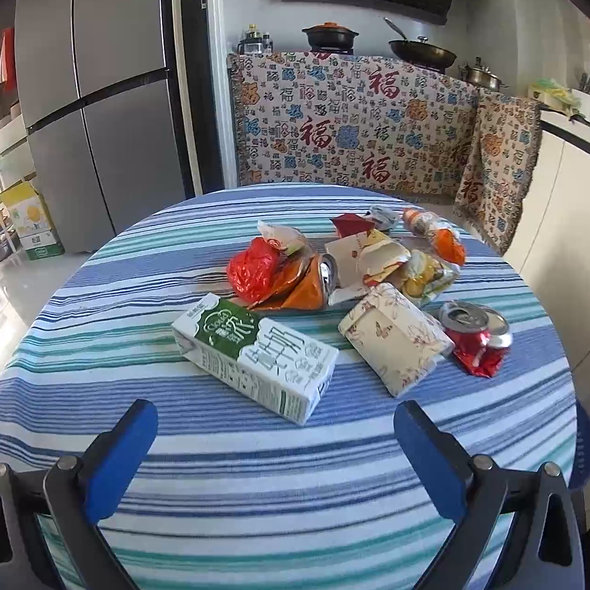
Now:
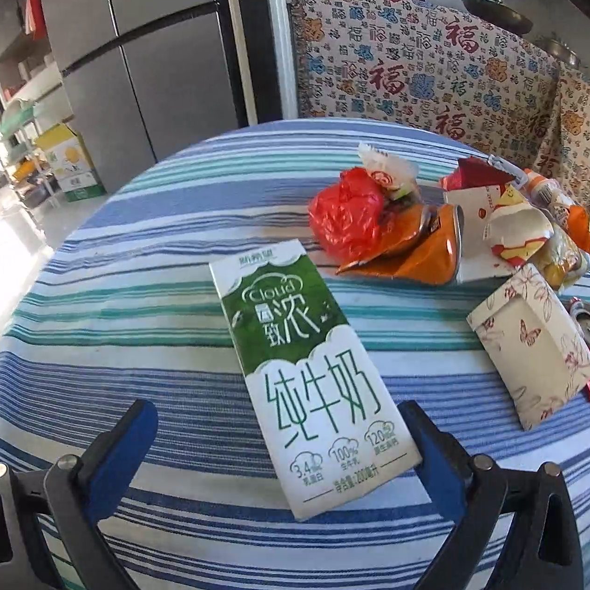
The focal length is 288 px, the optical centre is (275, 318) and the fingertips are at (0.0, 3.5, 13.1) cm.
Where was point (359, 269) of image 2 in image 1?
[259, 307]
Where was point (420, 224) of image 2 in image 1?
[299, 271]
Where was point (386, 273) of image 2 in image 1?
[276, 306]
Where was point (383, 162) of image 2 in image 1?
[272, 232]
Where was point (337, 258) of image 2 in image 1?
[247, 301]
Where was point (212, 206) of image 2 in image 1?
[163, 270]
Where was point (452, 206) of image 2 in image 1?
[319, 255]
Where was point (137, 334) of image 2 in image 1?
[119, 359]
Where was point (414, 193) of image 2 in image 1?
[304, 248]
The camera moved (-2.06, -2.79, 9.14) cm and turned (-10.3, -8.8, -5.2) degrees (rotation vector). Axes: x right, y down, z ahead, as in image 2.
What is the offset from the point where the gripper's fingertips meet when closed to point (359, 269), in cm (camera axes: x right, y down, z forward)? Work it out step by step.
In image 1: (259, 307)
Lens distortion: small
Corrected for the turn = (259, 307) rotated by (10.3, 8.8, 5.2) degrees = (307, 255)
Shift in x = 307 - 359 = -52 px
Pixels from centre = 307 - 275 = 32 px
Depth = (focal length * move right - pixels from centre * move ahead) / shift = (288 * (-2.06) - 32 * 9.14) / (-52) = (-593.28 - 292.48) / (-52) = -885.76 / (-52) = 17.0 cm
Right of the camera: about 5.1 cm
Down from the camera: about -3.0 cm
Offset = (right, down, depth) - fingertips = (5.1, -3.0, 17.0) - (0.0, 3.5, 13.1) = (5.1, -6.5, 3.9) cm
Between the fingers? no
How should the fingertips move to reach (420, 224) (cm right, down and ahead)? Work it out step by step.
In image 1: (299, 271)
Lens distortion: too large to triangulate
Estimated depth: about 14.9 cm
Right of the camera: about 8.6 cm
Down from the camera: about -5.6 cm
Offset = (right, down, depth) - fingertips = (8.6, -5.6, 14.9) - (0.0, 3.5, 13.1) = (8.6, -9.1, 1.8) cm
Between the fingers? no
